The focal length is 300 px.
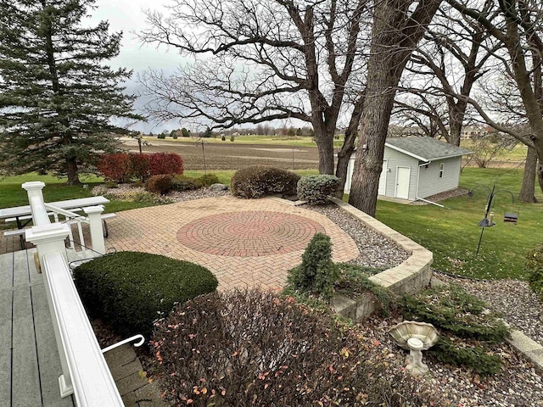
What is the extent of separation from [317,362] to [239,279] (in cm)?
271

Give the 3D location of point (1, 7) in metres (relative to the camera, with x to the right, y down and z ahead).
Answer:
(-9.89, -7.19, 10.94)

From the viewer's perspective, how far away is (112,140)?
12656 millimetres

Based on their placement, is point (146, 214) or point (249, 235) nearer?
point (249, 235)

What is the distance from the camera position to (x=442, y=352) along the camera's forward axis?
11.3 feet

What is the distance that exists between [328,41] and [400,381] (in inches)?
380

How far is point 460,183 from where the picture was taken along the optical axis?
2450 cm

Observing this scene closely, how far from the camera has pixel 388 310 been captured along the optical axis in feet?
12.7

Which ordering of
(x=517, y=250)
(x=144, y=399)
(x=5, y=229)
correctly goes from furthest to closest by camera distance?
(x=517, y=250), (x=5, y=229), (x=144, y=399)

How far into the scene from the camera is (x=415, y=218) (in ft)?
42.8

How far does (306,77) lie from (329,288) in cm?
969

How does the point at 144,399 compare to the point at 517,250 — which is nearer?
the point at 144,399

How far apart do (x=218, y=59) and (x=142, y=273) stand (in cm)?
1009

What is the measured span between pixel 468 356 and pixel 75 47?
52.1 feet

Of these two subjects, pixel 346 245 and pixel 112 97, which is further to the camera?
pixel 112 97

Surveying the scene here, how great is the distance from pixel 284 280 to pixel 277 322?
2281 mm

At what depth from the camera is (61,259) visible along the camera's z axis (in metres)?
2.14

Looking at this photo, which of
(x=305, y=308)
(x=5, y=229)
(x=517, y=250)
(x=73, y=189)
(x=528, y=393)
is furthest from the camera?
(x=73, y=189)

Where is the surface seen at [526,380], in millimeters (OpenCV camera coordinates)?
(2853, 1980, 3344)

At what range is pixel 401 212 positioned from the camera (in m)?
14.4

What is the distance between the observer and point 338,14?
22.4 ft

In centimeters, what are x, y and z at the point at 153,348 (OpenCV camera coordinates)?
(-82, 101, 208)

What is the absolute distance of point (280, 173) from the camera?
1069 centimetres
